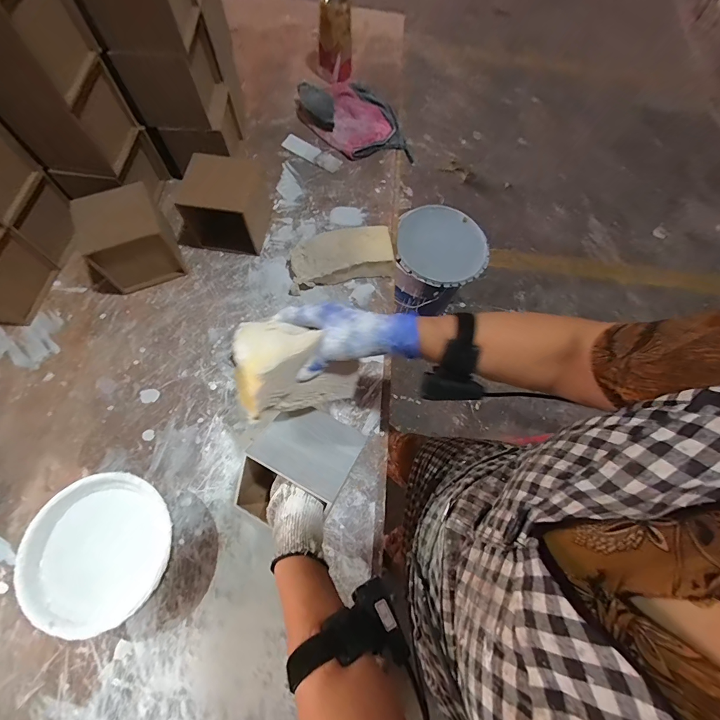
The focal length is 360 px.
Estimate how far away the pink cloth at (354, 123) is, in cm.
75.4
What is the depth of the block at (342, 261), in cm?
62.9
